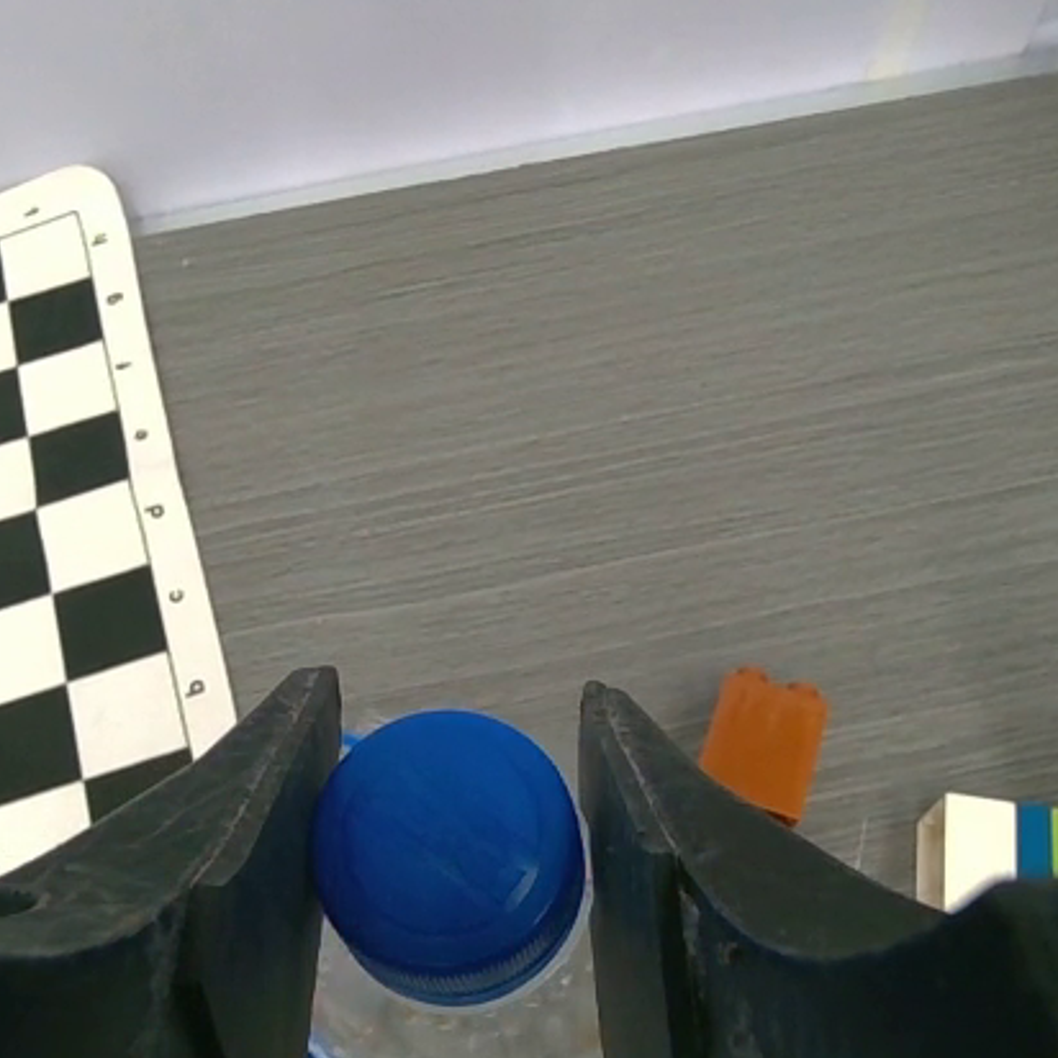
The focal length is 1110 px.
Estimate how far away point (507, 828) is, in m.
0.122
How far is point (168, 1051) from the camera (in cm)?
7.0
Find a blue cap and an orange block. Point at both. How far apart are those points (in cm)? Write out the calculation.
Blue cap: pixel (445, 823), depth ≈ 12.2 cm
Orange block: pixel (756, 758), depth ≈ 32.3 cm
Difference in the image plane ≈ 8.8 cm
Depth difference = 32.3 - 12.2 = 20.1 cm
Straight-line distance = √(difference in the image plane² + depth difference²) = √(8.8² + 20.1²) = 21.9 cm
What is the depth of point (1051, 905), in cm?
3.4
